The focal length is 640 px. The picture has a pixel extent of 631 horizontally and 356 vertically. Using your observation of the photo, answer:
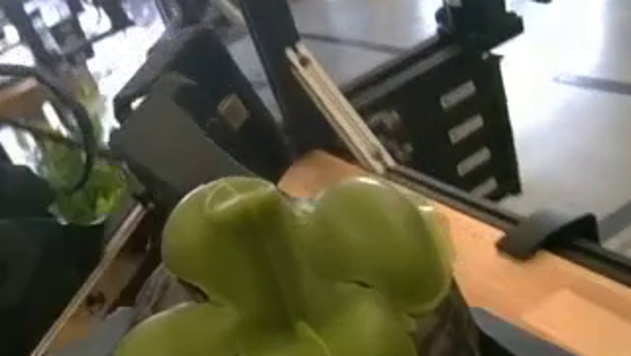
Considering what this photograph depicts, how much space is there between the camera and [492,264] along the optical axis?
0.42 metres

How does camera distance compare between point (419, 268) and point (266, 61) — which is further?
point (266, 61)

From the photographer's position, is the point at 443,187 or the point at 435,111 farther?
the point at 435,111

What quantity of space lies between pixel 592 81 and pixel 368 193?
2.72 metres

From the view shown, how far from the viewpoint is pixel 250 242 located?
7.8cm

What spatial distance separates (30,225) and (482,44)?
65.2cm

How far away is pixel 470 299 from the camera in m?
0.40

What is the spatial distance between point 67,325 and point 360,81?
60.0 centimetres

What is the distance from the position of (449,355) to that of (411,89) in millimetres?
637

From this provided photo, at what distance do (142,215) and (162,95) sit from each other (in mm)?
32

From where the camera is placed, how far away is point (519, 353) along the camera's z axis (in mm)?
87

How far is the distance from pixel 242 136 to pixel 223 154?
2.2 cm

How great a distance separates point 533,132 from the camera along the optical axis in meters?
2.41

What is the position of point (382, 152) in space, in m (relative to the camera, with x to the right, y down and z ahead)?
(0.059, -0.022, 0.592)

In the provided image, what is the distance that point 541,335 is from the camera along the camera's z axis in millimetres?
357

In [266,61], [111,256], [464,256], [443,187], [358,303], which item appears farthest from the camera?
[266,61]

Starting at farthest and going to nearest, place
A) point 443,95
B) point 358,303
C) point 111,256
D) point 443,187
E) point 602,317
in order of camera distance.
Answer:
point 443,95 > point 443,187 > point 602,317 > point 111,256 > point 358,303

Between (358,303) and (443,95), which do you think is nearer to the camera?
(358,303)

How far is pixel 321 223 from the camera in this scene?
8.4cm

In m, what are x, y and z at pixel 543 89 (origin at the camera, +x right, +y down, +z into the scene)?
(0.898, -0.346, 2.666)

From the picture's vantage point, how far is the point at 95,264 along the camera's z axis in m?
0.16

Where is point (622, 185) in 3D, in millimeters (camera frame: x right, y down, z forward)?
(890, 27, 1958)

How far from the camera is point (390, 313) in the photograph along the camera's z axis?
0.260 ft
